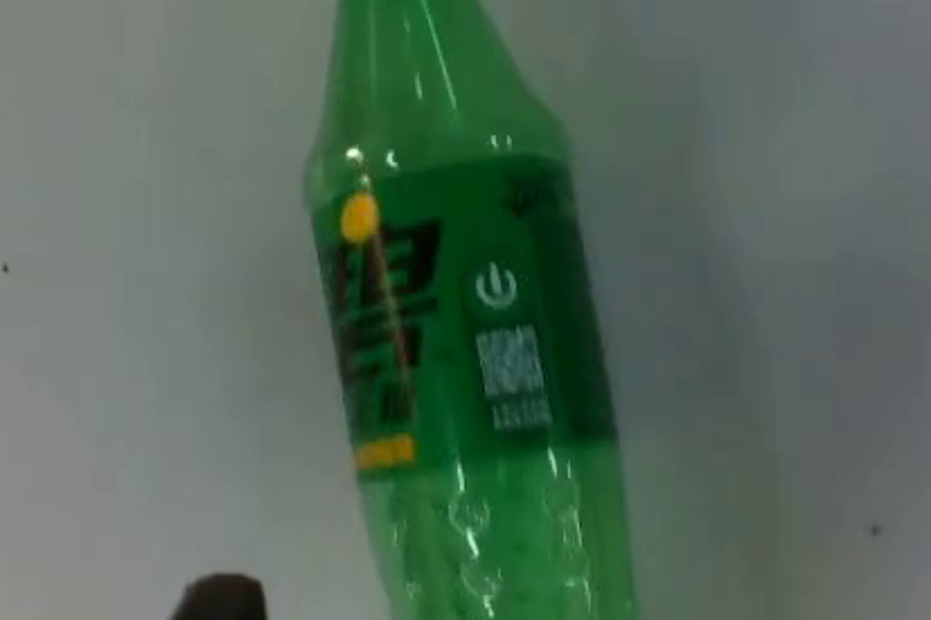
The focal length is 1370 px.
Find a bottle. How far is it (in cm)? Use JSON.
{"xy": [438, 186], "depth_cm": 27.9}
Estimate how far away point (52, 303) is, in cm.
34.5
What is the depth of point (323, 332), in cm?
33.8
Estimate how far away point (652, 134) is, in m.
0.338
